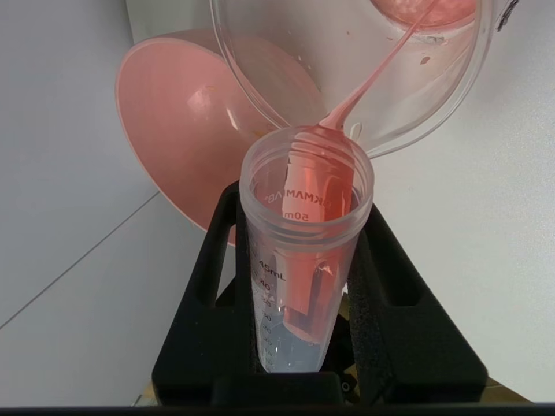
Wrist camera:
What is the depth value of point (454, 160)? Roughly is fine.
23 cm
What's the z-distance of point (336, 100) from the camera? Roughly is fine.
25 cm
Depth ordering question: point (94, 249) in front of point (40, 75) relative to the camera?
No
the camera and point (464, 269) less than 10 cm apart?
No
